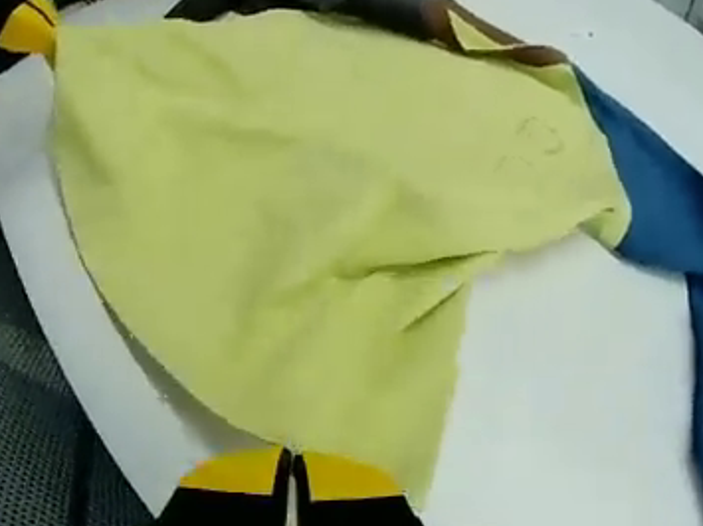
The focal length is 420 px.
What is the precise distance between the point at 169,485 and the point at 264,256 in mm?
109

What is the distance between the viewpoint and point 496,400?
165mm

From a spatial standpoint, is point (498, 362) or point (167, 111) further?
point (167, 111)

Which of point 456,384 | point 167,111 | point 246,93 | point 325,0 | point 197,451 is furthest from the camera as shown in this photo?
point 325,0

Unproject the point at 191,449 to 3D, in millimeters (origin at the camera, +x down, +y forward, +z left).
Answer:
(74, 144, 61)

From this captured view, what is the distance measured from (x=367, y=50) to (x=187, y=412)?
286 mm

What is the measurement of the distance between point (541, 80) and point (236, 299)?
0.976ft

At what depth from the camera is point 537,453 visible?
15.3cm

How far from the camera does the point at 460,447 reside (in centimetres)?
15.4

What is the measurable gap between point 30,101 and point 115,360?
279 mm

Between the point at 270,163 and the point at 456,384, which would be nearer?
the point at 456,384

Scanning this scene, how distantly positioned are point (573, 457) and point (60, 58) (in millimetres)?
349

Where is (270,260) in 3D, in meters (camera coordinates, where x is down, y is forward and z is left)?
(-0.001, 0.186, 0.036)

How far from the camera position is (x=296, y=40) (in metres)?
0.303

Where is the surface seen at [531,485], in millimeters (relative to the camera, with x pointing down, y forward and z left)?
(91, 145, -78)

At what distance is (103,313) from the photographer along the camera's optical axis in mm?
172

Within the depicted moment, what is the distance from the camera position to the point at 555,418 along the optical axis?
162 millimetres

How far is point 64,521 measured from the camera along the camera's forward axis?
0.119 m

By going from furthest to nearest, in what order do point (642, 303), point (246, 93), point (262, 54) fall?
1. point (262, 54)
2. point (246, 93)
3. point (642, 303)

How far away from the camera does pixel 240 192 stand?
209 millimetres

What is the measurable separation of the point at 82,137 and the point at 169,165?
5.9cm

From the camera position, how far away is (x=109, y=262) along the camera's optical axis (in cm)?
18.2

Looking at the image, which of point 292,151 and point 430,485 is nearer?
point 430,485
